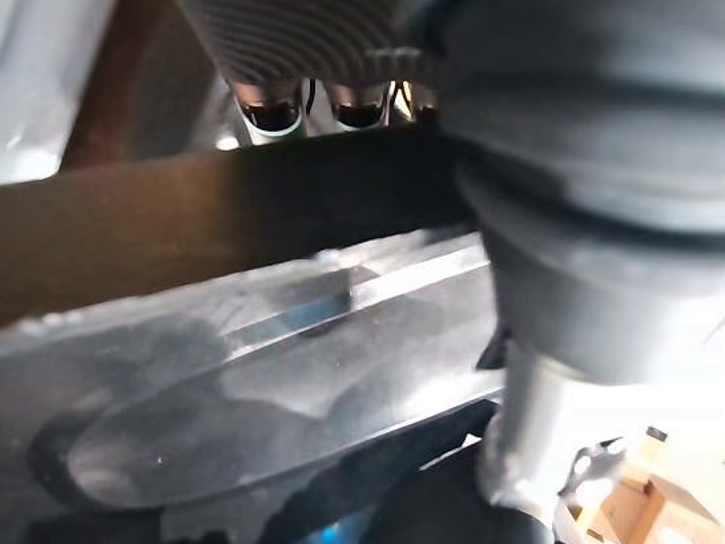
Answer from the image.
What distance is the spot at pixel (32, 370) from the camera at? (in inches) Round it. 3 in
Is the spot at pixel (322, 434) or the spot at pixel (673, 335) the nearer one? the spot at pixel (673, 335)
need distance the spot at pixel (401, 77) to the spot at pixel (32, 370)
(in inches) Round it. 4 in
